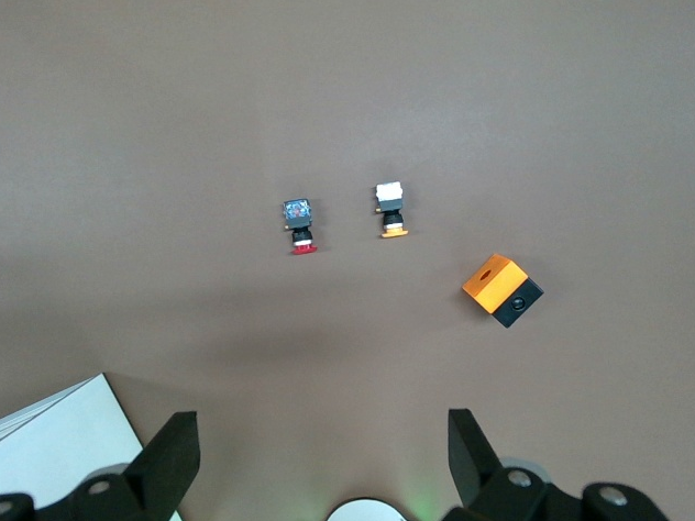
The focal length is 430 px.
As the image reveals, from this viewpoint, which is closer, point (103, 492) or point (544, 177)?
point (103, 492)

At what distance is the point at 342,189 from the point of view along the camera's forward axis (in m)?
0.631

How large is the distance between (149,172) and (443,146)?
437mm

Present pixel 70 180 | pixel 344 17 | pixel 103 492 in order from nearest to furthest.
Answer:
1. pixel 103 492
2. pixel 344 17
3. pixel 70 180

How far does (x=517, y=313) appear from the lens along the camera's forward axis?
1.885 ft

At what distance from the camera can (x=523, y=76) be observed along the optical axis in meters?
0.600

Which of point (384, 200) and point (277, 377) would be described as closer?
point (384, 200)

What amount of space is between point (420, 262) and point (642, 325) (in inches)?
14.19

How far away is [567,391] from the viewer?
26.27 inches

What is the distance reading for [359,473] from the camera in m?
0.698

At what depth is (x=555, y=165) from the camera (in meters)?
0.617

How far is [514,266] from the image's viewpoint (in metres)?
0.567

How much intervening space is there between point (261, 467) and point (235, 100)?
1.909 ft

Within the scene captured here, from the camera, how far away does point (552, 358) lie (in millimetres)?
660

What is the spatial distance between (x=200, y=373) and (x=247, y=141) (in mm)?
370

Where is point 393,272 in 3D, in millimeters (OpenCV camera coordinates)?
(69, 18, 647)

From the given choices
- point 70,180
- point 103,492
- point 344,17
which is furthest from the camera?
point 70,180

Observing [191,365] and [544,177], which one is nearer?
[544,177]

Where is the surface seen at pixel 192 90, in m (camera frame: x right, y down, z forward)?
(-0.224, -0.246, 0.615)

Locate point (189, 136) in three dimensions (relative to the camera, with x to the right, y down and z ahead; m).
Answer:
(-0.232, -0.182, 0.625)

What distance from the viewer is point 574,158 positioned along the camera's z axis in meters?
0.615

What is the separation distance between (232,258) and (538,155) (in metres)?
0.479

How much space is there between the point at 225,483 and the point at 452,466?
0.683 meters
